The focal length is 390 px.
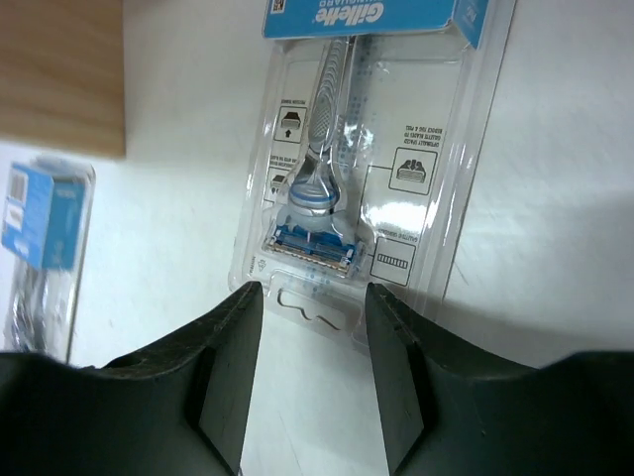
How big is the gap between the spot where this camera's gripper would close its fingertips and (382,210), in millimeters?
41

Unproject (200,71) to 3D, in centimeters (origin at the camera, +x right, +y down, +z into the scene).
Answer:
(-6.4, -9.2, 21.7)

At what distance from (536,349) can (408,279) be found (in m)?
0.05

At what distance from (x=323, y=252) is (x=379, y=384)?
2.24 inches

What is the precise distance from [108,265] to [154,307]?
59mm

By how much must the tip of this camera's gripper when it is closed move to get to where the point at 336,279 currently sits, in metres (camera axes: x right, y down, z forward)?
(0.012, -0.001, 0.013)

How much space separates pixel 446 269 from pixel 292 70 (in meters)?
0.11

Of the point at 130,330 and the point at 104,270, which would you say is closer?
the point at 130,330

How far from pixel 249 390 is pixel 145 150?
0.598ft

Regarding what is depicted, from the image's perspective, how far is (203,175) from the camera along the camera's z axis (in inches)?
8.39

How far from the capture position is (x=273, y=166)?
0.607ft

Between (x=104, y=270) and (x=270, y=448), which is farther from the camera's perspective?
(x=104, y=270)

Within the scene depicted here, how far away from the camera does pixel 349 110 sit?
0.16 m

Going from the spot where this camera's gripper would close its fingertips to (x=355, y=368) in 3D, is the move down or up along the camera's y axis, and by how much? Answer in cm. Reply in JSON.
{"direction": "down", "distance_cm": 3.5}

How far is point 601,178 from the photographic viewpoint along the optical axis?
0.373 ft

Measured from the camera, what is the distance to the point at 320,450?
0.17 metres

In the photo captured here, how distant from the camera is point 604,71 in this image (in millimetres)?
114

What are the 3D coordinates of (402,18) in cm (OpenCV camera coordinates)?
(2.9, -7.1, 12.6)

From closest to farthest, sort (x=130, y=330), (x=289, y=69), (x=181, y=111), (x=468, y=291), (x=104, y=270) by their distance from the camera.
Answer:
(x=468, y=291), (x=289, y=69), (x=181, y=111), (x=130, y=330), (x=104, y=270)

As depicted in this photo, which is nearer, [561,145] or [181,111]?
[561,145]

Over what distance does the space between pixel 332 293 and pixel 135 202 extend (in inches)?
6.18

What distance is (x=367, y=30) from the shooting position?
0.13 m

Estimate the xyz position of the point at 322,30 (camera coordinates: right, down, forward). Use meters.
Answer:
(0.003, -0.077, 0.145)

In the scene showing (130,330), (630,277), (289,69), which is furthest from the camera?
(130,330)

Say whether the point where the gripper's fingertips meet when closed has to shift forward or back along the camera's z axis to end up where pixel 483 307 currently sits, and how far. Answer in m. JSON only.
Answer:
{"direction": "back", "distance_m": 0.018}

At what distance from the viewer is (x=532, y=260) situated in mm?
123

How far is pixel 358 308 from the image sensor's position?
158mm
